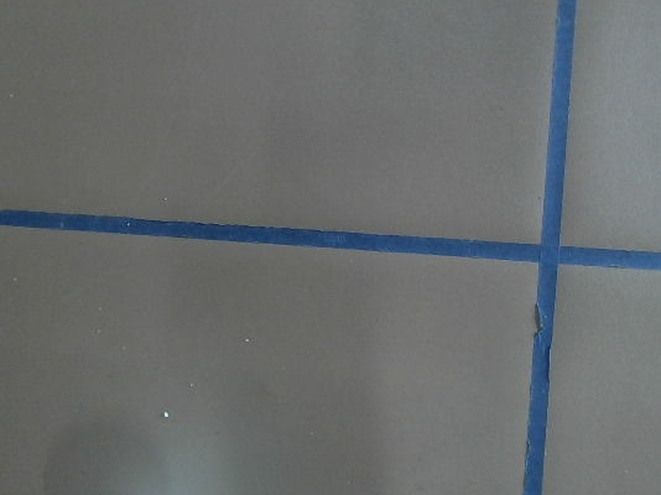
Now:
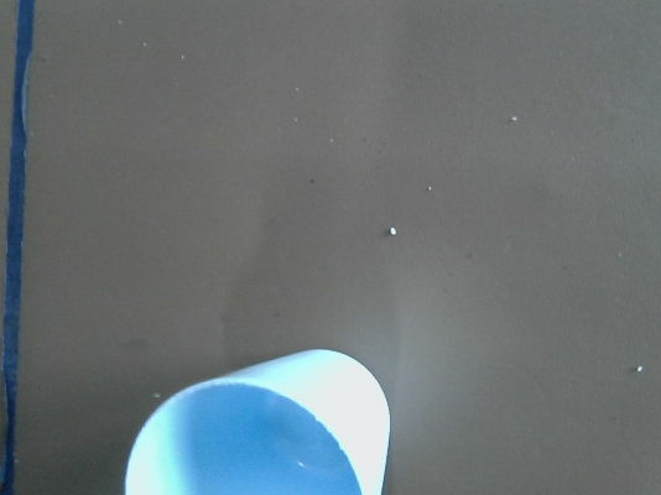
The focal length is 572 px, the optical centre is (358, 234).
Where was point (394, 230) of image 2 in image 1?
[167, 414]
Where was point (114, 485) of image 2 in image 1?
out of view
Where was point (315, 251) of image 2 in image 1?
[110, 426]
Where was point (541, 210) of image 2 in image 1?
[264, 402]
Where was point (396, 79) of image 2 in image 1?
[169, 307]
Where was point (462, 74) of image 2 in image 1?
[213, 307]
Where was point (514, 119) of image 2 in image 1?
[247, 340]
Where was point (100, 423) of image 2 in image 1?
out of view
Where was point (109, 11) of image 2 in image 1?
out of view
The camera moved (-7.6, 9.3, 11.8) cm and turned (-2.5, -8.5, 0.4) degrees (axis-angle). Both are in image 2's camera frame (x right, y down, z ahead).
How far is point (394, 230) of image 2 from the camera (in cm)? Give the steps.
Match in image 1: (167, 414)
Lens distortion: small
Without the rotation = (167, 414) rotated by (2.5, 8.5, -0.4) degrees = (260, 382)
Parallax in y = 382 − 230 = 152 px
Pixels from centre = 382 − 234 = 148 px
Depth = (focal length × move down − pixels from centre × move ahead) ÷ parallax = (572 × 9.3 − 148 × 11.8) ÷ 152 = (5319.6 − 1746.4) ÷ 152 = 3573.2 ÷ 152 = 23.5 cm
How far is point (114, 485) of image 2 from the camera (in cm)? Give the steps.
Match in image 1: out of view, so can't triangulate
Depth ≈ 27.5 cm
